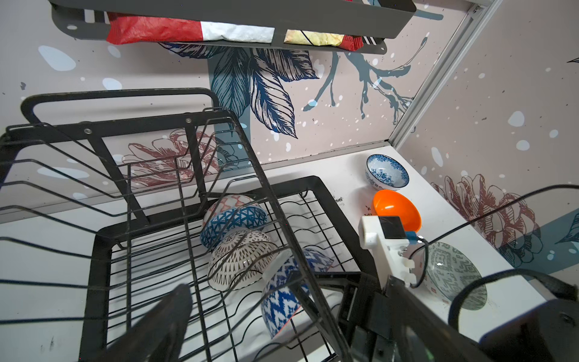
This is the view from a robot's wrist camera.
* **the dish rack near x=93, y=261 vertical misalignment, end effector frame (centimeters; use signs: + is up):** -14.4
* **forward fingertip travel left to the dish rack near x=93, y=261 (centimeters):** 14.5
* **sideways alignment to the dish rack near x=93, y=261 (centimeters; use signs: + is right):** -27.8
